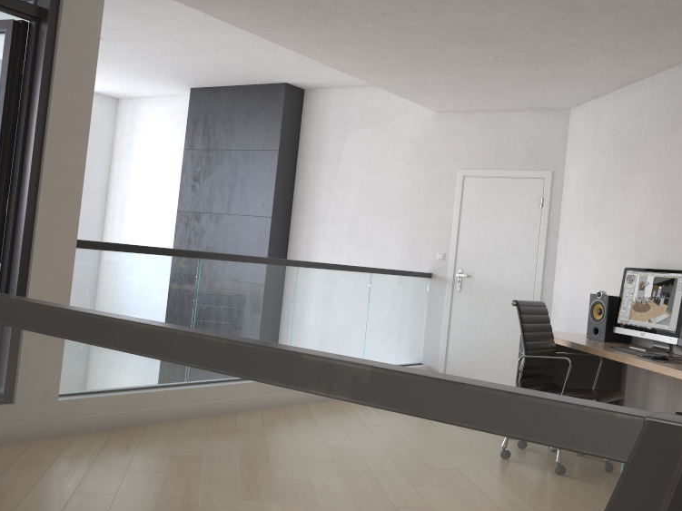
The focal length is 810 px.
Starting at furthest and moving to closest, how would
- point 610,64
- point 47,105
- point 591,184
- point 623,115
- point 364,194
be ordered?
1. point 364,194
2. point 591,184
3. point 623,115
4. point 610,64
5. point 47,105

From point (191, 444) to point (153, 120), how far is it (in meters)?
9.79

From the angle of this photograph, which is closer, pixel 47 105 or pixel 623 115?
pixel 47 105

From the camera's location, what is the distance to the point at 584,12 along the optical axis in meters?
4.55

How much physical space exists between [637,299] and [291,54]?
13.0 feet

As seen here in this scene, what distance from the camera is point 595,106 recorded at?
260 inches

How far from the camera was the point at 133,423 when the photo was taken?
1.28 meters

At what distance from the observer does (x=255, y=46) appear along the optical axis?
7.38 metres

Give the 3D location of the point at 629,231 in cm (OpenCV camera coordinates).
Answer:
(213, -17, 583)

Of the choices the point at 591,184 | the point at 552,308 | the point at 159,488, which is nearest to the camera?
the point at 159,488

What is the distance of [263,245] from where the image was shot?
8.80 m

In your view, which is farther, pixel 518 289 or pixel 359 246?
pixel 359 246

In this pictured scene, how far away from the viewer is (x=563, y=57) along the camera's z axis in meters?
5.52

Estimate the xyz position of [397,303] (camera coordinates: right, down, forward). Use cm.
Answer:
(52, 45, 746)

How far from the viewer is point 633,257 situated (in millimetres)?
5737

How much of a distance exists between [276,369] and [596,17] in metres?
4.17

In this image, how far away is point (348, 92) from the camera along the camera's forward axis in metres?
8.65

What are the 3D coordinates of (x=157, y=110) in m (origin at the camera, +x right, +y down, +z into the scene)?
(-2.36, -1.87, 10.49)

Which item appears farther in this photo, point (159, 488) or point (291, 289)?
point (291, 289)

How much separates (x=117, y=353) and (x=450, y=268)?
6.58 metres

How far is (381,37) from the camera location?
555 centimetres

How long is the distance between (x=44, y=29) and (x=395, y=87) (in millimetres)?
3384

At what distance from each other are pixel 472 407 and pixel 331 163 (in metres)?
7.90
